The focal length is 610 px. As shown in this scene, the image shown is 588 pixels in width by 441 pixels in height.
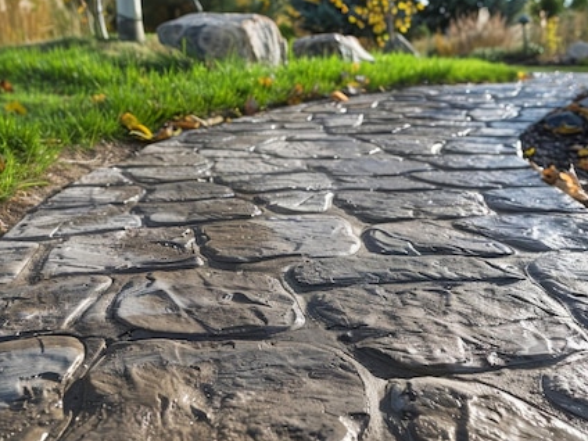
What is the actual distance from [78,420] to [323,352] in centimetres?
52

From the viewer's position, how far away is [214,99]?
446 centimetres

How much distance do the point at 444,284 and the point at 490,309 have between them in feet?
0.59

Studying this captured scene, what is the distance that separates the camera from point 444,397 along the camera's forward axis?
121 centimetres

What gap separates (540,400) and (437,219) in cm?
113

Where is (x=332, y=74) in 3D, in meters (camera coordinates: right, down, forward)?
(0.37, -1.39, 5.80)

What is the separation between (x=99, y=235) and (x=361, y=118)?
2633 millimetres

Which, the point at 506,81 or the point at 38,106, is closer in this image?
the point at 38,106

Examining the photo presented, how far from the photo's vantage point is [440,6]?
1768 cm

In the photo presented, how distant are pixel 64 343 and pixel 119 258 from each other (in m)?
0.54

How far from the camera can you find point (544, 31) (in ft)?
53.3

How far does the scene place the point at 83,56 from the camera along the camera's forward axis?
5.58 metres

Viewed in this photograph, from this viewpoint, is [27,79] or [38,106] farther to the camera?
[27,79]

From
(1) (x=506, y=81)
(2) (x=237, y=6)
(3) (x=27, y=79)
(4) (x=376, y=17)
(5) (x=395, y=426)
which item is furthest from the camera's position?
(2) (x=237, y=6)

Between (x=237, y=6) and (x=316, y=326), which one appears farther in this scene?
(x=237, y=6)

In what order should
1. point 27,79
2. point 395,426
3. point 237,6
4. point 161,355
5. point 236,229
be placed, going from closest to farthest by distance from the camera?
1. point 395,426
2. point 161,355
3. point 236,229
4. point 27,79
5. point 237,6

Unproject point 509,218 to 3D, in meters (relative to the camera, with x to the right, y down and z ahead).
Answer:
(0.82, -0.01, 2.26)

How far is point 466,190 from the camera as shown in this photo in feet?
8.65

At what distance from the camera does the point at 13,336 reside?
4.97 ft

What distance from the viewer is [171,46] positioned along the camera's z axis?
6.23m

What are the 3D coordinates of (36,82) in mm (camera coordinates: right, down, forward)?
(-2026, -1089, 4984)

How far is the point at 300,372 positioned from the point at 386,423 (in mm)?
237

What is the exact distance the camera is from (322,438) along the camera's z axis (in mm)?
1100
